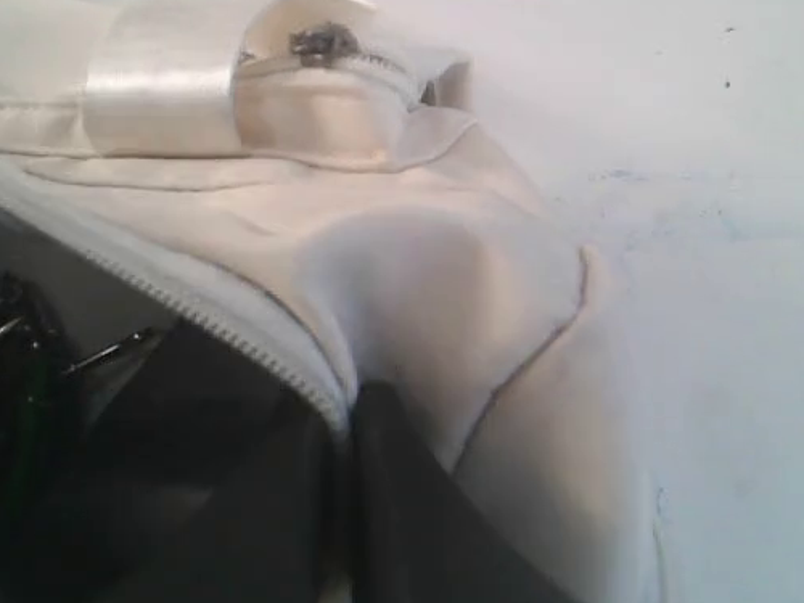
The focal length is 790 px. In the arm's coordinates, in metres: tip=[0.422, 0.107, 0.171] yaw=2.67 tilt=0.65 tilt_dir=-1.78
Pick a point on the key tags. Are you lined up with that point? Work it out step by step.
Key tags: pixel (24, 409)
Spot straight below the gripper: (422, 445)
Offset right in the picture ≈ -0.111 m
Offset up in the picture ≈ 0.009 m
Picture right, in the arm's axes = (cos(yaw), sin(yaw)) = (cos(2.67), sin(2.67)) = (-0.891, 0.454)
Picture up, in the arm's axes = (-sin(yaw), cos(yaw)) = (-0.454, -0.891)
Move = offset right · picture right + offset up · picture up = -0.111 · (-0.891, 0.454) + 0.009 · (-0.454, -0.891) = (0.095, -0.058) m
New position = tip + move = (0.422, 0.107) + (0.095, -0.058) = (0.517, 0.049) m
Distance to move = √(0.095² + (-0.058)²) = 0.111 m
Lined up (within 0.02 m)? 0.111 ≥ 0.02, so no
